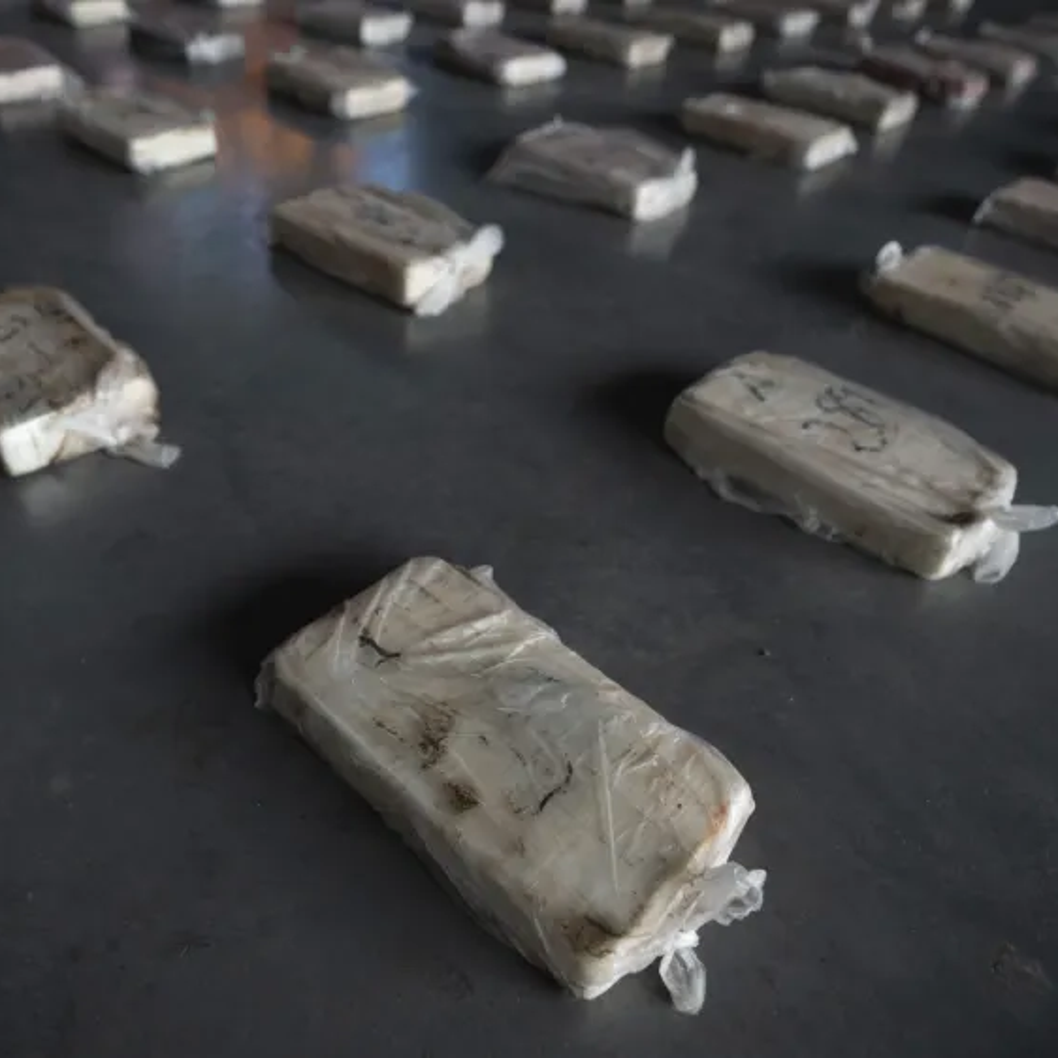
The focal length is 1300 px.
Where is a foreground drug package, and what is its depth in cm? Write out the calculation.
Position in the image: (522, 776)
Edge pixels: (322, 618), (725, 923)
Size in the image = √((725 - 322)² + (923 - 618)²) = 505 px
Real size ≈ 18.0 cm
Depth = focal length × real size / size in the image = 1300 × 18.0 / 505 = 46.3 cm
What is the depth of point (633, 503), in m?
0.65
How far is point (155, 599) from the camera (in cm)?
58.0
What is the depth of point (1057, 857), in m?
0.50
